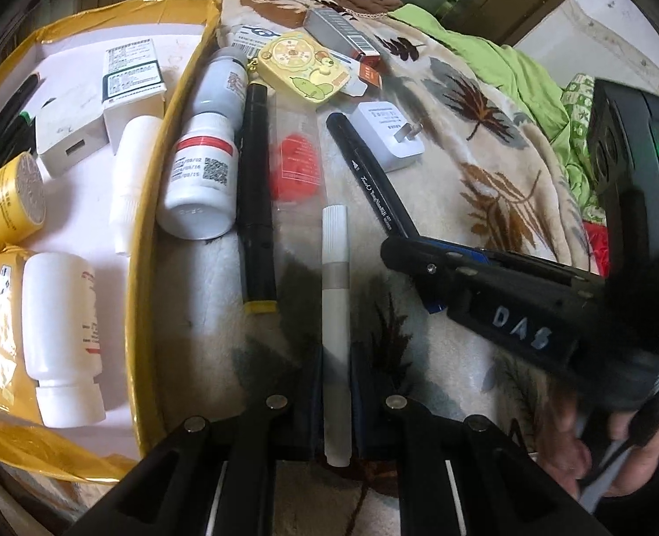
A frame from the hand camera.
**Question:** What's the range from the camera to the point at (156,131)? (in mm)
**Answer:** Estimated at 93 millimeters.

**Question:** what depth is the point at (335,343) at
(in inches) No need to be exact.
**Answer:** 4 inches, roughly.

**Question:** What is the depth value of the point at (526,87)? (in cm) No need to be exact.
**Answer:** Roughly 29 centimeters from the viewpoint.

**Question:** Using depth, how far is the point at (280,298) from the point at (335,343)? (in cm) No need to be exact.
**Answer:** ~3 centimeters

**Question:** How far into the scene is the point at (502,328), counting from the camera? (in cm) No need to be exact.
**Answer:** The point at (502,328) sits about 6 centimeters away.

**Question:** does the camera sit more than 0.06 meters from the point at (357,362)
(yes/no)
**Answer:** Yes.

